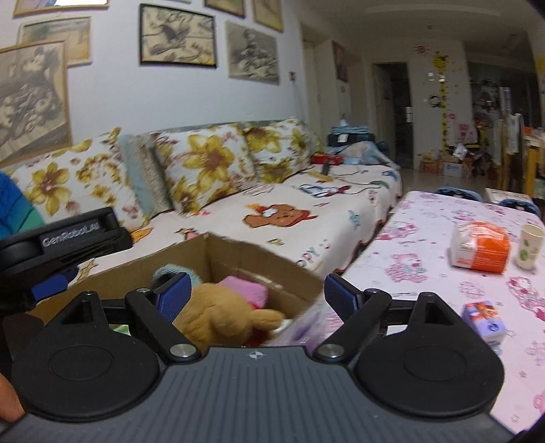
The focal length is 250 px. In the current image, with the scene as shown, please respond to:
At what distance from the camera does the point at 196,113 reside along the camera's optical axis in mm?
1224

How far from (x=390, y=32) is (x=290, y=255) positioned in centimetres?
351.2

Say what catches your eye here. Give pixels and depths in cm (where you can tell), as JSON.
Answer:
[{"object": "brown teddy bear", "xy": [224, 316]}, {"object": "paper cup", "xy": [530, 246]}, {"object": "cardboard box", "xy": [258, 269], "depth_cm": 29.7}, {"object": "sofa", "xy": [289, 218], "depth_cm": 88.3}, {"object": "counter", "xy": [425, 245], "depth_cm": 42.6}, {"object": "small purple box", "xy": [483, 322]}]

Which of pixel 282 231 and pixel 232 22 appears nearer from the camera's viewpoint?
pixel 282 231

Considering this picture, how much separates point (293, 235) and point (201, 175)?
43.8 cm

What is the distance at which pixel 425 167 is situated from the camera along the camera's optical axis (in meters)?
2.939

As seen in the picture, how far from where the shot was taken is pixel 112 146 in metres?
0.731

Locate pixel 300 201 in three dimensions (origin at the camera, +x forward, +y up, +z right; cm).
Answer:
(104.4, 7.2, 17.4)

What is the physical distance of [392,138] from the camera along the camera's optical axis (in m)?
3.571

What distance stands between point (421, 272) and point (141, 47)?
1.325 metres

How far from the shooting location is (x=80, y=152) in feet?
2.109

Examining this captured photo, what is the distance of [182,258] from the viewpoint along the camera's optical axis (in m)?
0.325

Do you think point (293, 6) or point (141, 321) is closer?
point (141, 321)

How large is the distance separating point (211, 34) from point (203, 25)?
0.080 m

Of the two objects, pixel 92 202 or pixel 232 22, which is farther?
pixel 232 22

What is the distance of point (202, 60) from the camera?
1.169 m

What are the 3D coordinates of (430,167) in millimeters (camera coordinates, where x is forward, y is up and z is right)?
(2869, 716, 2379)

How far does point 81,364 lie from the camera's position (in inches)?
1.62
